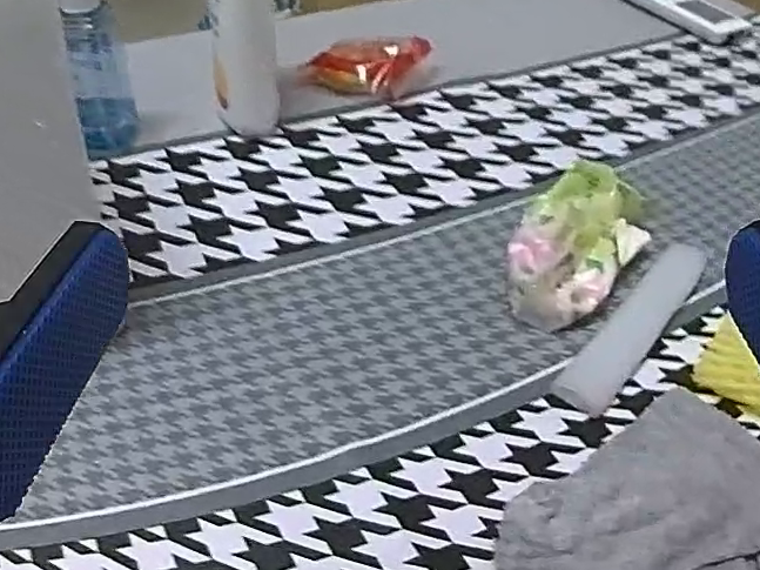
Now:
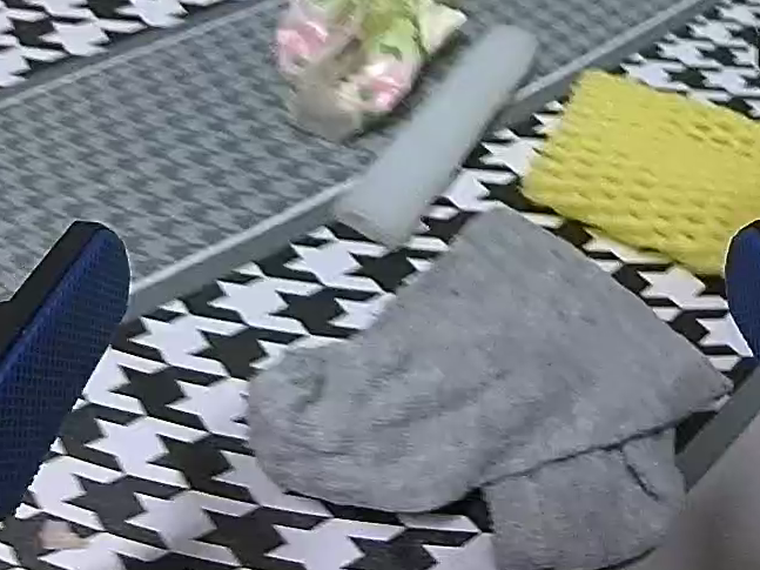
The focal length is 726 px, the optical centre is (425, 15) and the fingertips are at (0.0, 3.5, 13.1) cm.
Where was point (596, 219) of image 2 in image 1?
[746, 399]
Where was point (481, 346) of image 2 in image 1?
[666, 483]
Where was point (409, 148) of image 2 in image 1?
[607, 341]
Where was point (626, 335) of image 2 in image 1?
out of view
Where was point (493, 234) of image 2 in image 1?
[672, 406]
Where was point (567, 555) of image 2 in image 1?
out of view
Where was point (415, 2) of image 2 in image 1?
[614, 224]
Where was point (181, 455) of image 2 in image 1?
[430, 558]
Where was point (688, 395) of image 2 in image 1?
out of view
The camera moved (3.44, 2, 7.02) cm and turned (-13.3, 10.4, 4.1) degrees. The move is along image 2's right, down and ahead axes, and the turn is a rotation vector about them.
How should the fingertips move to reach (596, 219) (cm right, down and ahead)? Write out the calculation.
In image 1: (746, 399)
Lens distortion: too large to triangulate
Depth ≈ 20.4 cm
Right of the camera ≈ 5.0 cm
Down from the camera ≈ 6.0 cm
Offset = (right, down, depth) − fingertips = (5.0, 6.0, 20.4) − (0.0, 3.5, 13.1) = (5.0, 2.5, 7.3) cm
If I closed now, would that point be between the fingertips? no
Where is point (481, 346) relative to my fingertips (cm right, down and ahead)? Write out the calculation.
In image 1: (666, 483)
Lens distortion: too large to triangulate
Depth ≈ 15.1 cm
Right of the camera ≈ 1.3 cm
Down from the camera ≈ 7.5 cm
Offset = (right, down, depth) − fingertips = (1.3, 7.5, 15.1) − (0.0, 3.5, 13.1) = (1.3, 4.0, 2.0) cm
If I closed now, would that point be between the fingertips? no
